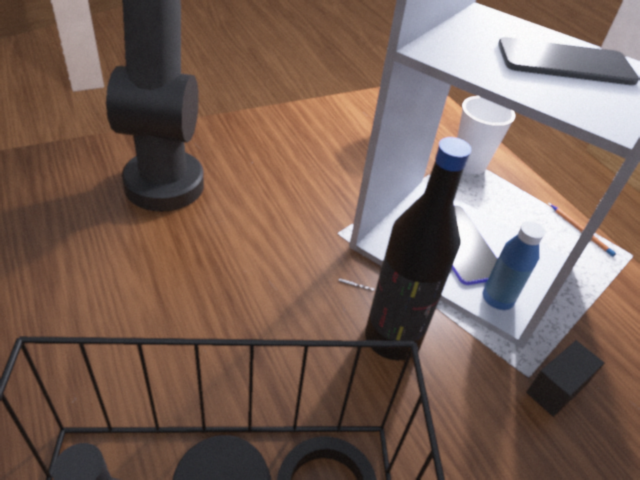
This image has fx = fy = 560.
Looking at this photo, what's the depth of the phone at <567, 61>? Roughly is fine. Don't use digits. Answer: six hundred twenty-one millimetres
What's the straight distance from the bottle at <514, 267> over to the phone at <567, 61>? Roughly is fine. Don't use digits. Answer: two hundred fifty-one millimetres
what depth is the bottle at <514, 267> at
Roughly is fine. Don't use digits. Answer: seven hundred nine millimetres
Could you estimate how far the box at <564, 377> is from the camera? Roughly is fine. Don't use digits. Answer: six hundred fifty-one millimetres
